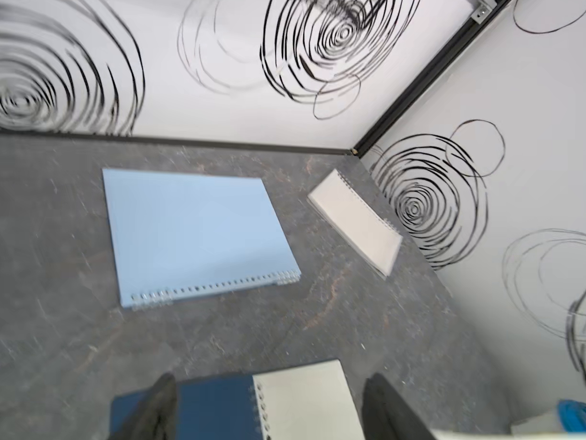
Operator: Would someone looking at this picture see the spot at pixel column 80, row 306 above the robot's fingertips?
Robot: Yes.
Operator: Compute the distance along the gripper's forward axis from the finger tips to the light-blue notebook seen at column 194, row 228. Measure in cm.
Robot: Something like 33.0 cm.
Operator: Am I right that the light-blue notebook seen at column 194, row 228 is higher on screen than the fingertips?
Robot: Yes.
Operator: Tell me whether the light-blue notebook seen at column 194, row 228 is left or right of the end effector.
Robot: Looks like left.
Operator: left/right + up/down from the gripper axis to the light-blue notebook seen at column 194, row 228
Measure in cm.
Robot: You'd move 11.1 cm to the left and 15.2 cm down.
